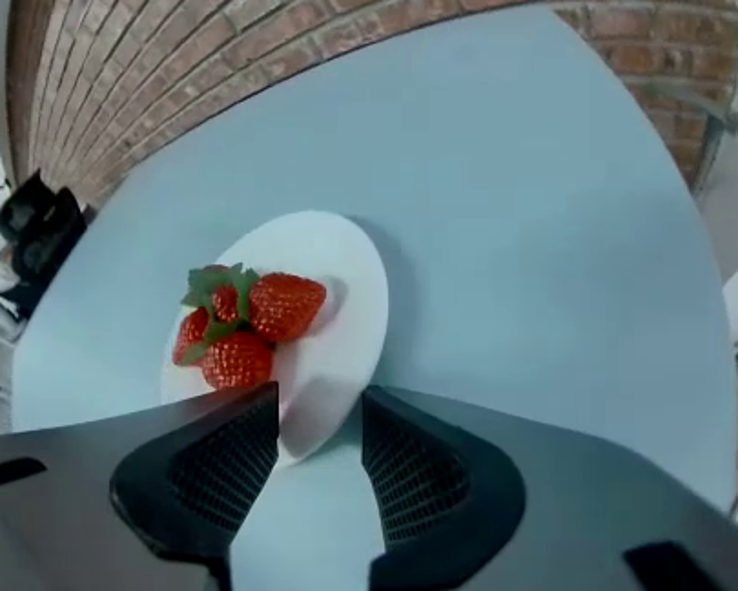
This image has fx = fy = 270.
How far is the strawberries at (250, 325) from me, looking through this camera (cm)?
The camera is 12.5 centimetres from the strawberries at (250, 325).

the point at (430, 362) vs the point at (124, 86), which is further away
The point at (124, 86) is further.

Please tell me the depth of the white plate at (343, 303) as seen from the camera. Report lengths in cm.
That's 13.5 centimetres.

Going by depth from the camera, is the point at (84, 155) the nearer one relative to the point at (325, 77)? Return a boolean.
False

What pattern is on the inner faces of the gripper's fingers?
They have a grid-like, textured pattern.

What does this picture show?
A gripper with two dark fingers is over a pale table, close to a white plate of red strawberries with green leaves, with a brick surface in the background.

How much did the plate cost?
Can't tell from the photo.

